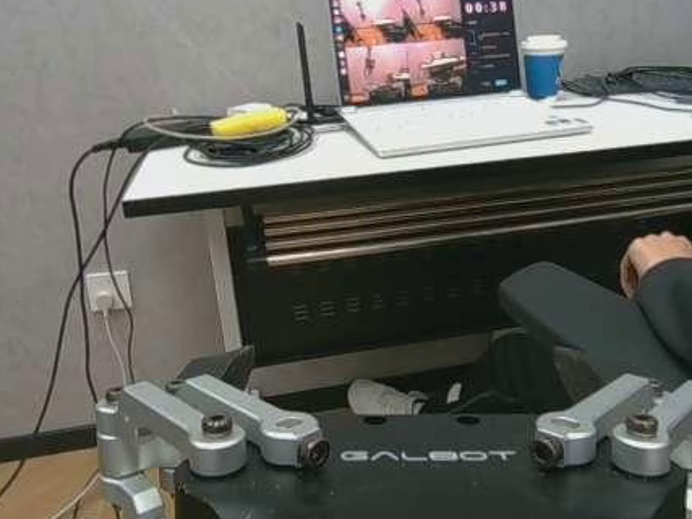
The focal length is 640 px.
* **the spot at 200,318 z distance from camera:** 57.0 in
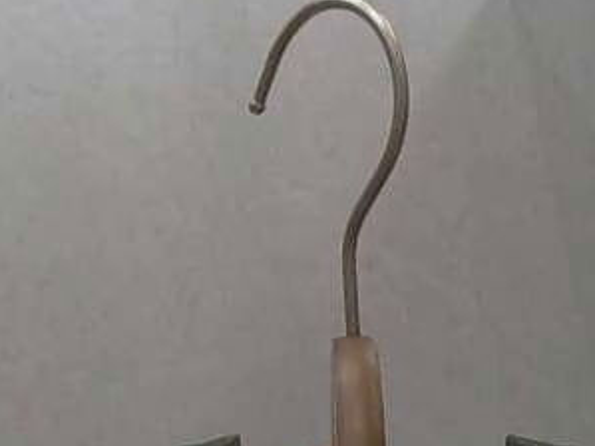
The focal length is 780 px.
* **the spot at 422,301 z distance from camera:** 62.2 in
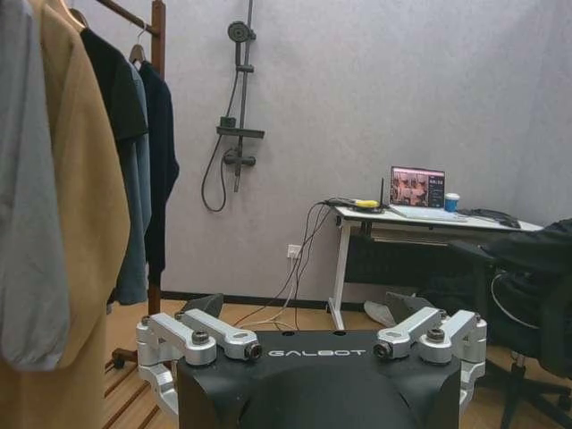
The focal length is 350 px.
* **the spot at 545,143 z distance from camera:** 82.5 in
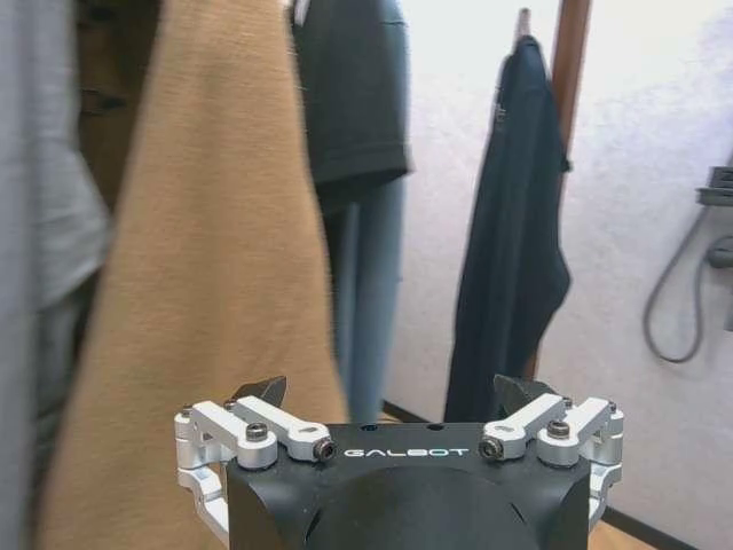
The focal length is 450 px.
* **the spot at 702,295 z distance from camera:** 52.1 in
